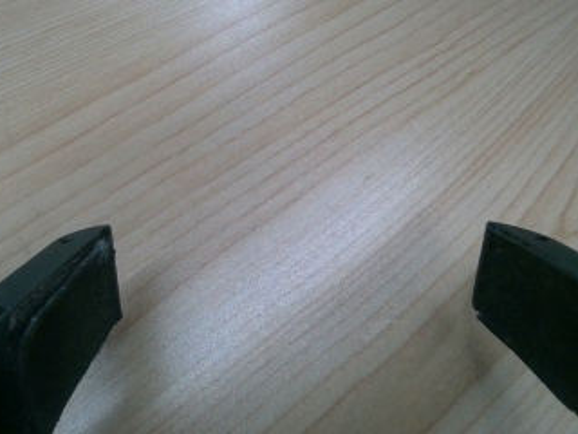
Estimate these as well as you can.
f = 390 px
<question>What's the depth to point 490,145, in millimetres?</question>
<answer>~135 mm.</answer>
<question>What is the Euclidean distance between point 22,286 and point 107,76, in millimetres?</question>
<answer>~104 mm.</answer>
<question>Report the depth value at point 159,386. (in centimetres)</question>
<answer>~9.6 cm.</answer>
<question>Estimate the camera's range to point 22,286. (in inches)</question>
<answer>~2.4 in.</answer>
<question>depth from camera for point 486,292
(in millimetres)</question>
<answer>~91 mm.</answer>
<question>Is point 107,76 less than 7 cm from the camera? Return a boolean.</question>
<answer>False</answer>
